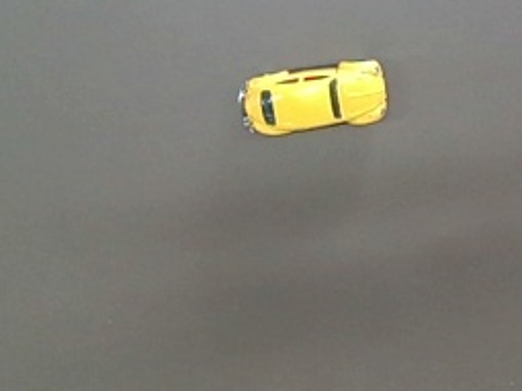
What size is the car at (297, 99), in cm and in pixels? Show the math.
Actual span ≈ 10.8 cm
Edge pixels: (240, 107), (385, 89)
Span in pixels = √((385 - 240)² + (107 - 89)²) = 146 px
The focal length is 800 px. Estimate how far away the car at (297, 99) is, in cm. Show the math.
Depth = focal length · actual span / span in pixels = 800 · 10.8 / 146 = 59.2 cm
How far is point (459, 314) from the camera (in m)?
0.645
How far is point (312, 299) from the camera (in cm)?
64.1
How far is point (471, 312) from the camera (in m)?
0.645
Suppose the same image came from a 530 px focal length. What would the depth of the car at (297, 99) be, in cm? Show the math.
Depth = focal length · actual span / span in pixels = 530 · 10.8 / 146 = 39.2 cm
